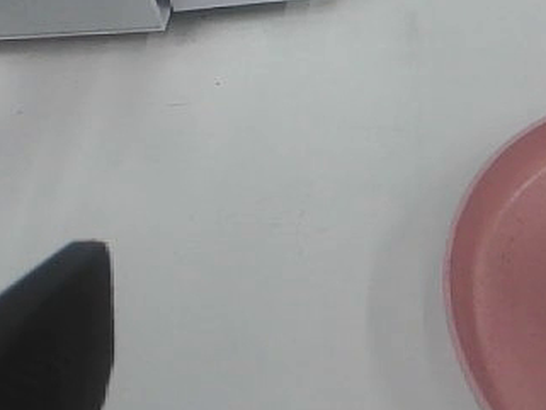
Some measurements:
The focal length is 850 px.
Is the round pink plate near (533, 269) on the left or right of the gripper as seen in the photo?
=> Right for the round pink plate.
Quick check: fingertips to the round pink plate, along the approach axis, how far? In mm, please.
=> Close to 226 mm.
